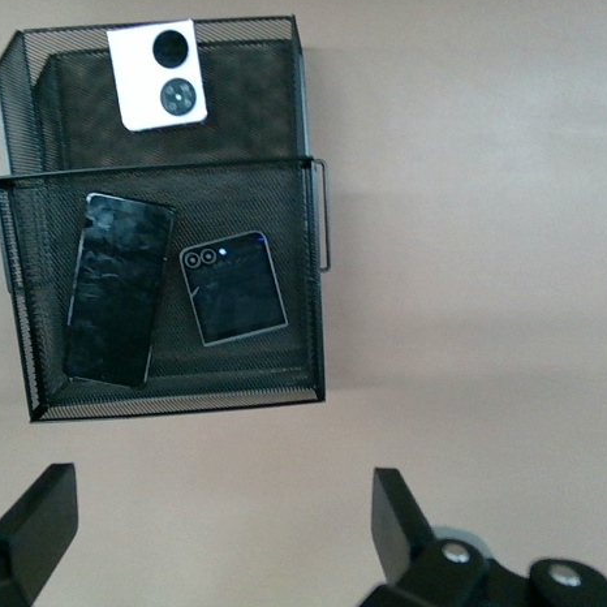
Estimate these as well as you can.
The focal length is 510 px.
wrist camera vertical offset from the gripper axis to the small squarish black phone near (231, 282)
A rough figure will do.
=> 43 mm up
sideways + vertical offset from gripper axis to the long slim black phone near (124, 241)
A rough figure will do.
=> 97 mm to the left; 75 mm up
How far forward is the small squarish black phone near (231, 282), measured from the fingertips along where the gripper points? A rough figure will do.
=> 252 mm
